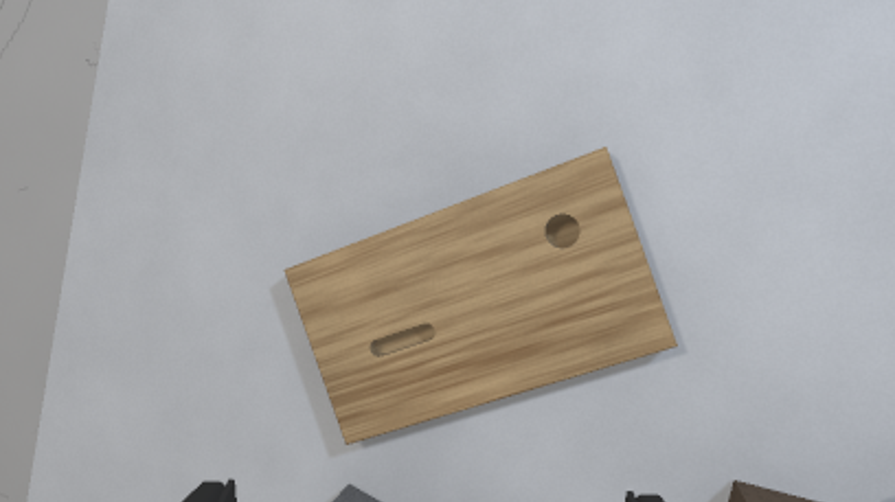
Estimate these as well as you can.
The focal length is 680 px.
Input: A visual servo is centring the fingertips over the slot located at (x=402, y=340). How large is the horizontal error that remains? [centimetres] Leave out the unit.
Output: 3.0
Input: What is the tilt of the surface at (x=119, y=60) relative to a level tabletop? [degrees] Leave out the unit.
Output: 0
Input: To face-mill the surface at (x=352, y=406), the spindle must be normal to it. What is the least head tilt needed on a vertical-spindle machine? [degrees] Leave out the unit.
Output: 0
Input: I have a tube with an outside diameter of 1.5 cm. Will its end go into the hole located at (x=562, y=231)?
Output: No
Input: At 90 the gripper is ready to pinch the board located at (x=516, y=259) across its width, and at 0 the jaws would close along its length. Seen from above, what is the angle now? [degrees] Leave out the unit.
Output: 21
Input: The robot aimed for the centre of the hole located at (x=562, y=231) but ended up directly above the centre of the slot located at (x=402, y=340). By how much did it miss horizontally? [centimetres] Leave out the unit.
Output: 4.9
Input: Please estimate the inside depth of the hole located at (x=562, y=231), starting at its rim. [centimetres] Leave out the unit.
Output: 0.6
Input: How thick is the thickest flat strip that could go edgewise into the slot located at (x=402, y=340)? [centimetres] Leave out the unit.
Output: 0.5
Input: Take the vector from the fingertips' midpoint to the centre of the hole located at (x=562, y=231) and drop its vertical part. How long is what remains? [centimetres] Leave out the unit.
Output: 5.2
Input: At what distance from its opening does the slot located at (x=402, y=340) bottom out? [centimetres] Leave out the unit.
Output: 0.5
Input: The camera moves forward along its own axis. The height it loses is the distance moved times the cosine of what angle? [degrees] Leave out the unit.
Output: 12
